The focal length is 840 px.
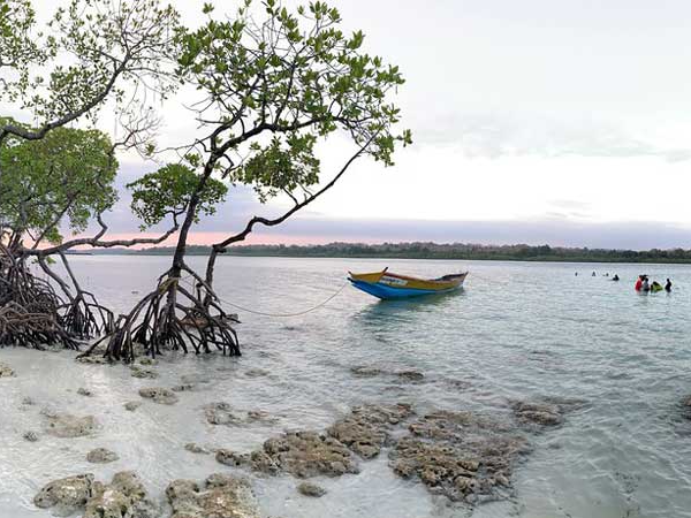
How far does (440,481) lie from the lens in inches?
286

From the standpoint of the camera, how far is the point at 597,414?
1021 cm

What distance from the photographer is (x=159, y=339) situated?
1392cm

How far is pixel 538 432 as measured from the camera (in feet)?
30.5

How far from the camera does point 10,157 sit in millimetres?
17543

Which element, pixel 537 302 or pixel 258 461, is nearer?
pixel 258 461

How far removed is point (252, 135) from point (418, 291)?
19680 mm

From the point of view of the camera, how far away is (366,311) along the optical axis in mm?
27254

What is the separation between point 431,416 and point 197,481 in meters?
3.59

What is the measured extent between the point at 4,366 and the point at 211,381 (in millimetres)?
2520

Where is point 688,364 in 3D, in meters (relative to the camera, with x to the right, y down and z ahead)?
(6.36, 1.95, 14.55)

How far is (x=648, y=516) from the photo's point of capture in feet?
22.2

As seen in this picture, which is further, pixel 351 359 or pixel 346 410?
pixel 351 359

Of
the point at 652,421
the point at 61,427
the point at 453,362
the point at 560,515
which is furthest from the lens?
the point at 453,362

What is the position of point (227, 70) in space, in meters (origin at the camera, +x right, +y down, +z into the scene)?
(-1.58, -2.72, 12.52)

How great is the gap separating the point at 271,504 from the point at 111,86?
1042 centimetres

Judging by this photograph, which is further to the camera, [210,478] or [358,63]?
[358,63]

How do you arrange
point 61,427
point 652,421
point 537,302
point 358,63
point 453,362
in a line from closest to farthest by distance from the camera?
point 61,427
point 652,421
point 358,63
point 453,362
point 537,302

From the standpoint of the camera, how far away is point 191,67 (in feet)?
41.9

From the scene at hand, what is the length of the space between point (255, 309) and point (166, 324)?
1426 centimetres

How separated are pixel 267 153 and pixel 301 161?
0.53 m

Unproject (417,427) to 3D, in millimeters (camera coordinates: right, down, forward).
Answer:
(860, 1870, 9237)

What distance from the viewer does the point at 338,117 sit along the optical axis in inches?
497
